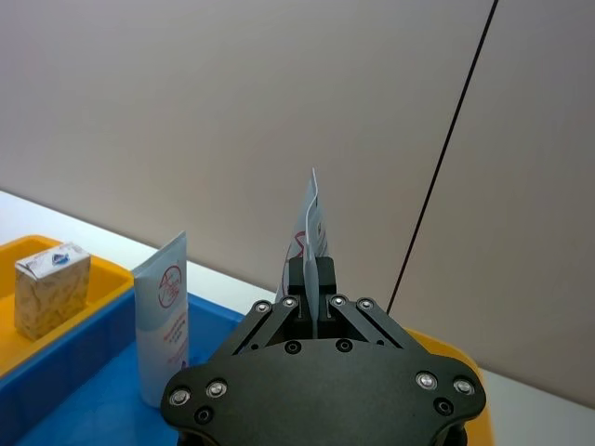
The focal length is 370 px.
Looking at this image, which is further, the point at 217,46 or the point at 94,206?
the point at 94,206

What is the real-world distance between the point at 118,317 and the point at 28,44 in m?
0.42

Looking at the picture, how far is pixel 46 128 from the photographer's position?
0.57 m

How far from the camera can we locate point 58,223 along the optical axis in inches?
23.46

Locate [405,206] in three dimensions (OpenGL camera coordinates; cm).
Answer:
(11.9, 1.6, -40.9)

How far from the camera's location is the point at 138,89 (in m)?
0.48

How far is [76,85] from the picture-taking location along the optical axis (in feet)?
1.68

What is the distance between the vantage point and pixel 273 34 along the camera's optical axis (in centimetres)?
38.9

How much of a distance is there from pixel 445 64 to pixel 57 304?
46.2 cm

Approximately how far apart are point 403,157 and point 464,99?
3.10 inches

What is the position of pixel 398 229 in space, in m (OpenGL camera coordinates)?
(0.115, -0.009, -0.422)

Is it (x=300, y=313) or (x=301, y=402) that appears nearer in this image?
(x=301, y=402)

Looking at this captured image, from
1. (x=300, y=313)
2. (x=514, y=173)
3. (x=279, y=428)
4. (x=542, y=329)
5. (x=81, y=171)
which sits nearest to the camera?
(x=279, y=428)

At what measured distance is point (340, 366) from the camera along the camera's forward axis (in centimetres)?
11.5

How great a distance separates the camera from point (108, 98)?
0.50 metres

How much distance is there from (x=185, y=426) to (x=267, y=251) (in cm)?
40.8

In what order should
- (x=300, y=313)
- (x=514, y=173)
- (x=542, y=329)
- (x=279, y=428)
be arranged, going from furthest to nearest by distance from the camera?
(x=542, y=329) → (x=514, y=173) → (x=300, y=313) → (x=279, y=428)

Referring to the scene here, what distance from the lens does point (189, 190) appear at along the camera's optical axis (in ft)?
1.68

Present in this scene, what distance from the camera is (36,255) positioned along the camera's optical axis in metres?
0.36

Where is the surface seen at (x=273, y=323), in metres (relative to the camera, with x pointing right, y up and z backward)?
(-0.010, -0.040, -0.143)

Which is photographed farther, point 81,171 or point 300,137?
point 81,171

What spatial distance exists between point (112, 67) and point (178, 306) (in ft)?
1.15

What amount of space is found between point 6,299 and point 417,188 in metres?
0.49
